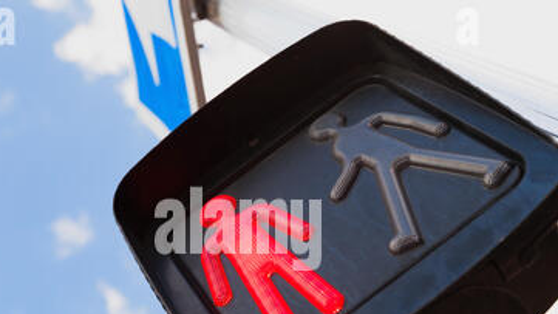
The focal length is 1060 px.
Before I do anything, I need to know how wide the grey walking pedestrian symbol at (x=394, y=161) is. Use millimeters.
126 millimeters
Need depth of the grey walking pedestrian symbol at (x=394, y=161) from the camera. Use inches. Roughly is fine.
38 inches
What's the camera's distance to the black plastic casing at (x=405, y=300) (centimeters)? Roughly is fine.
87 centimeters
